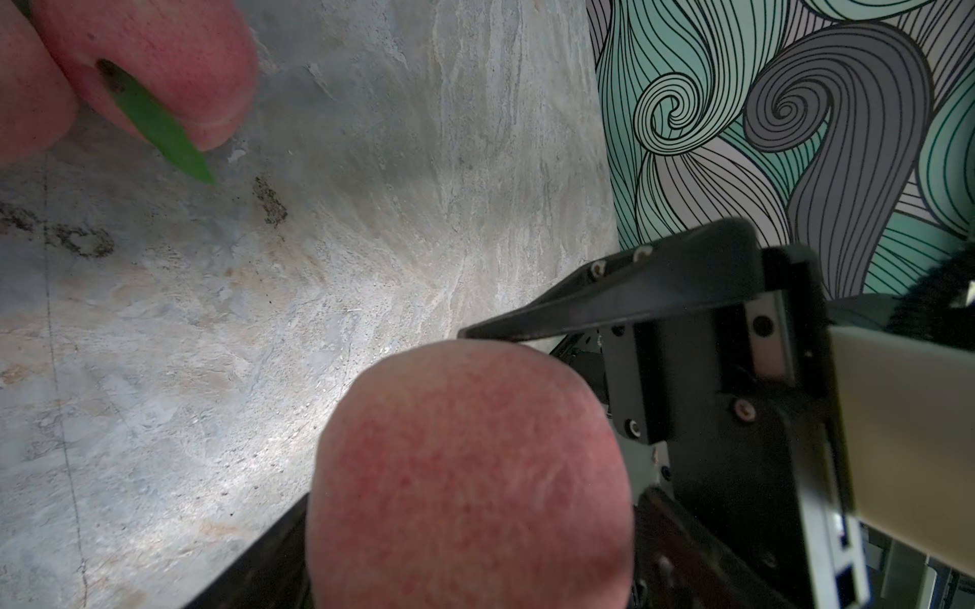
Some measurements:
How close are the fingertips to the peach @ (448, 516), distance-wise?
0.035 metres

